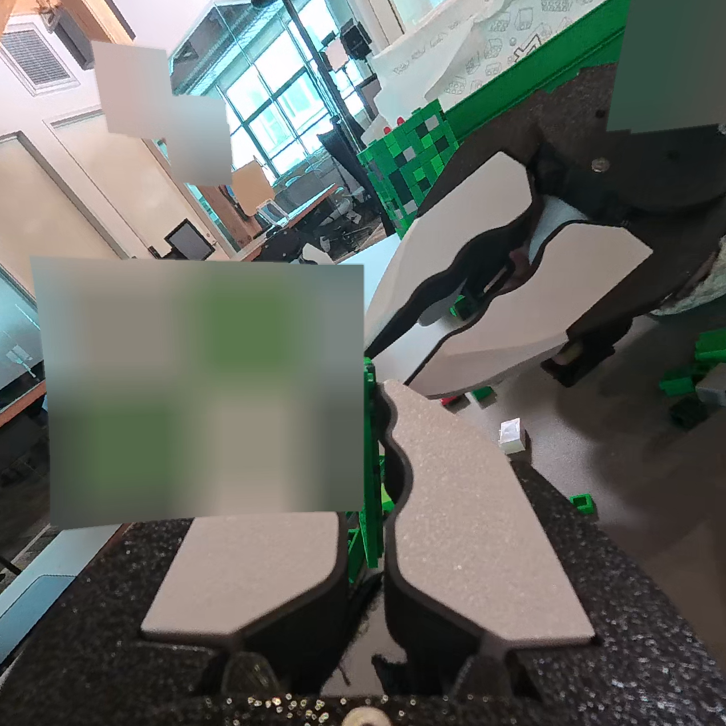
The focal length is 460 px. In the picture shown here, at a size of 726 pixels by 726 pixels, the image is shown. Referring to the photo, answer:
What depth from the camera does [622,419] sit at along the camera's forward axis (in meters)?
0.201

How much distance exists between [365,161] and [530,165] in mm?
220

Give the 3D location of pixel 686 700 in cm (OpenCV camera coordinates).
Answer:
(4.0, 4.2, 5.2)

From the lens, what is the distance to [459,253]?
169 mm

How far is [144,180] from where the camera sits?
4.779 m

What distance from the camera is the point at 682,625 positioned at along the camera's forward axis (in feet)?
0.199

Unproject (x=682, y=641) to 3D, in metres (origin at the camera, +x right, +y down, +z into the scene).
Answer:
(0.044, 0.038, 0.059)

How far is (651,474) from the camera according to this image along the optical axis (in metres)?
0.171

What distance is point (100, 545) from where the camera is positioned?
422mm

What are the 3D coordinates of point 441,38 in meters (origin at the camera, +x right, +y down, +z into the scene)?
(0.087, -0.351, 0.557)

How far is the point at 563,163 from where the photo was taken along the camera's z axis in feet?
0.577

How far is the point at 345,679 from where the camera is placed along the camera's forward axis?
0.165 metres

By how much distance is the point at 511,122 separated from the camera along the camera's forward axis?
188 millimetres

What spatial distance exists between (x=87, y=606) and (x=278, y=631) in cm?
2.8
